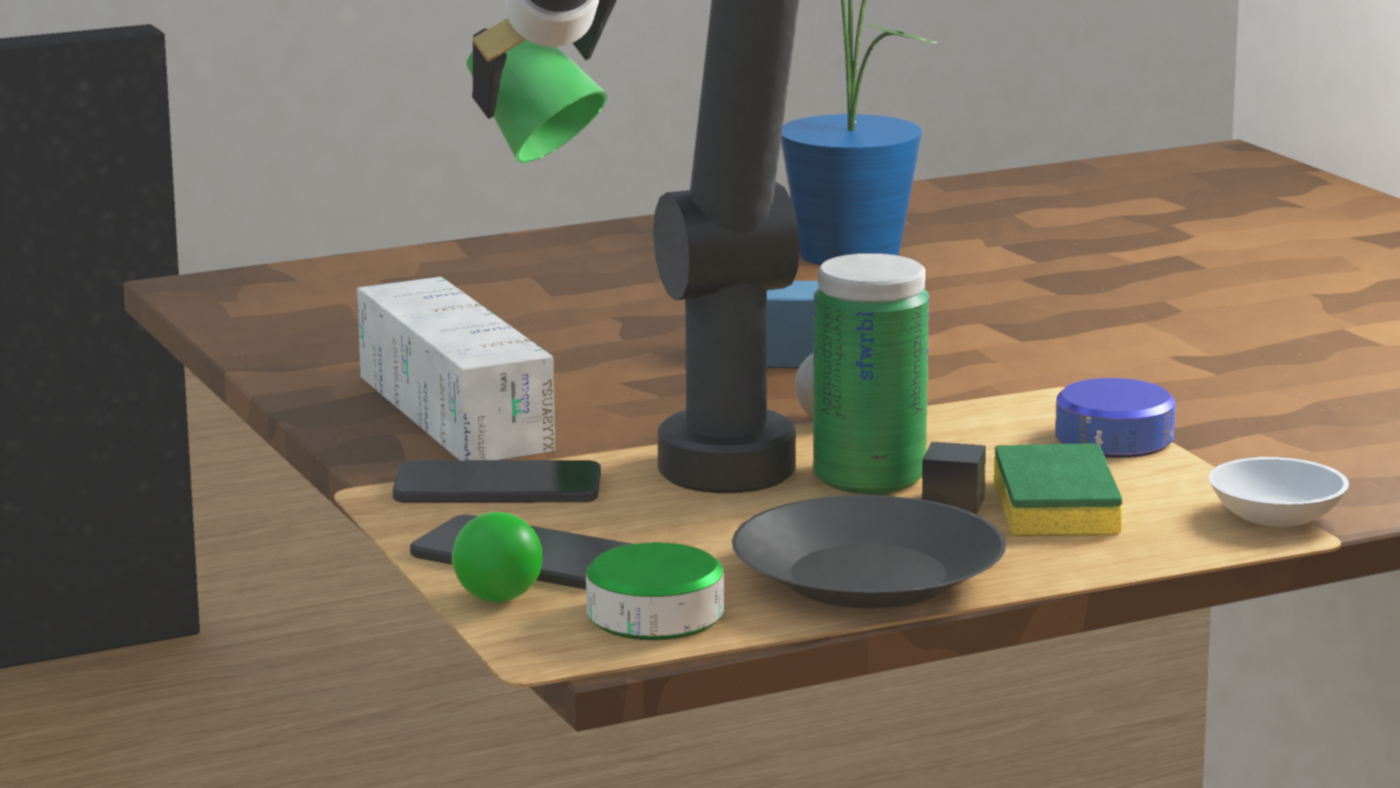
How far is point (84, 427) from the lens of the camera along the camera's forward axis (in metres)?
3.90

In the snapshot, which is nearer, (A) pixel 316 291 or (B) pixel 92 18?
(A) pixel 316 291

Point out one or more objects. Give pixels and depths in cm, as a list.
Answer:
- phone [497, 481]: 222.7 cm
- bowl [1278, 490]: 220.0 cm

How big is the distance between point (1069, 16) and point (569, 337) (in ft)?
7.73

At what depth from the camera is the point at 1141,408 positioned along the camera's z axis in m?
2.28

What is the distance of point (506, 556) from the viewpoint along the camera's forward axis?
2.00m

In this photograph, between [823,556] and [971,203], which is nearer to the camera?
[823,556]

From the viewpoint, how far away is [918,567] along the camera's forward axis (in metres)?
2.08

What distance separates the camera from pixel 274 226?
17.743 feet

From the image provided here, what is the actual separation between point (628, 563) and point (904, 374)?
29.1 cm

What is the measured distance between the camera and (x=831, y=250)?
276.4cm

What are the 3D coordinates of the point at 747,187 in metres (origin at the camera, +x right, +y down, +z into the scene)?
(0.032, -0.138, 2.159)

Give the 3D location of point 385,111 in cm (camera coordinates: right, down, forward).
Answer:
(-51.2, -46.0, 526.5)

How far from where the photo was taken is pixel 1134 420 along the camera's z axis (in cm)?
227.7

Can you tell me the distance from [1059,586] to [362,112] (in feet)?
11.05

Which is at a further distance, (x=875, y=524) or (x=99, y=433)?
(x=99, y=433)

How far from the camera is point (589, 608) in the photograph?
2.00 metres

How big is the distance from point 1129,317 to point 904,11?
2317 mm
